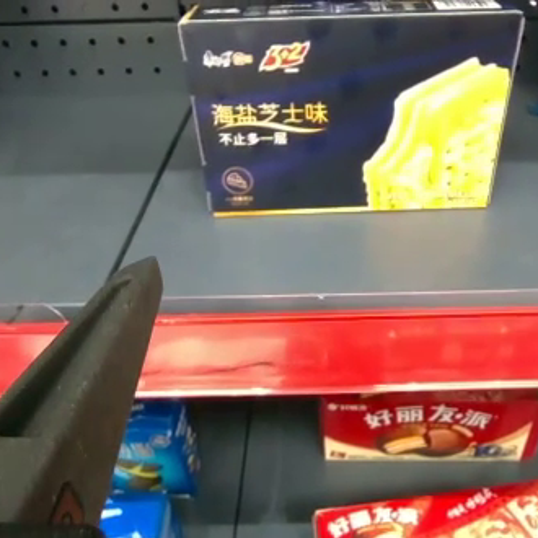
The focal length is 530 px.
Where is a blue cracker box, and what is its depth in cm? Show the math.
Pixel: (351, 110)
Endpoints: (191, 109), (507, 109)
Size in pixels = 507 - 191 = 316 px
Real size ≈ 17.9 cm
Depth = focal length × real size / size in pixels = 530 × 17.9 / 316 = 30.0 cm
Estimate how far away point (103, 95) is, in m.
0.485
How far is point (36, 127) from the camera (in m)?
0.433
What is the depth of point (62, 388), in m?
0.084
